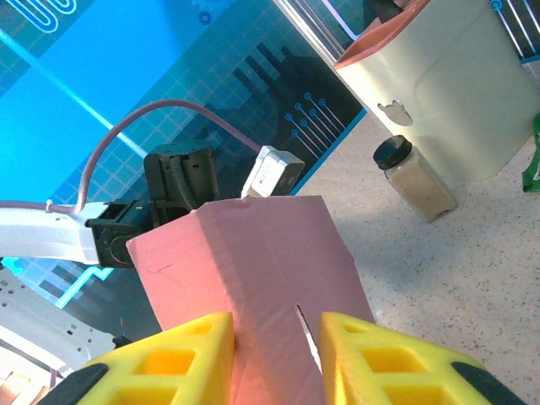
depth of the point at (179, 313): 4 inches.
point-to-point distance the point at (179, 313)–the point at (64, 289): 32 inches.
the point at (444, 172) vs the point at (368, 60) farther: The point at (444, 172).
